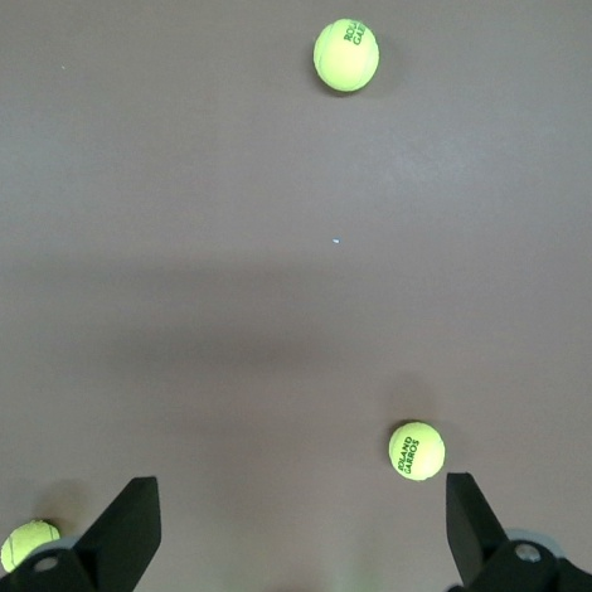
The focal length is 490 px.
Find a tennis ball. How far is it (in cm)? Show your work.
Location: (345, 51)
Opposite edges: (314, 55), (378, 55)
Apparent span = 378 - 314 = 64 px
Actual span ~ 6.6 cm
Distance = focal length * actual span / apparent span = 490 * 6.6 / 64 = 50.5 cm
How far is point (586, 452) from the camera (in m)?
0.638
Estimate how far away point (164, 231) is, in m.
0.582
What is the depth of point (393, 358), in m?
0.613
